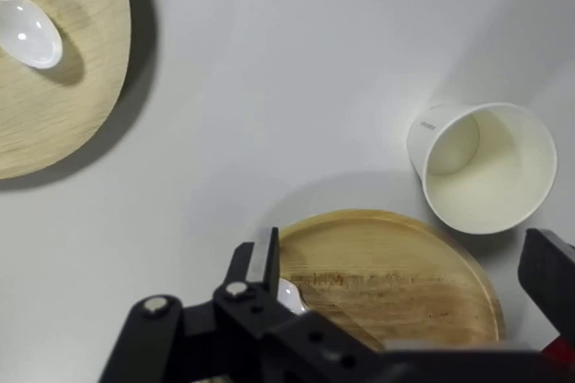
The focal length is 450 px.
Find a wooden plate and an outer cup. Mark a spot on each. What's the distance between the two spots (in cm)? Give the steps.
Wooden plate: at (384, 275), depth ≈ 37.6 cm
Outer cup: at (482, 149), depth ≈ 33.8 cm
Difference in the image plane ≈ 12.3 cm
Depth difference = 37.6 − 33.8 = 3.8 cm
Distance = √(difference in the image plane² + depth difference²) = √(12.3² + 3.8²) = 12.9 cm
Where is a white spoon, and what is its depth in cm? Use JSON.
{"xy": [28, 37], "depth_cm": 29.7}
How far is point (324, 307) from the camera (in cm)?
38.3
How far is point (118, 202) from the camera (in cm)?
35.0
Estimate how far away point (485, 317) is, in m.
0.376
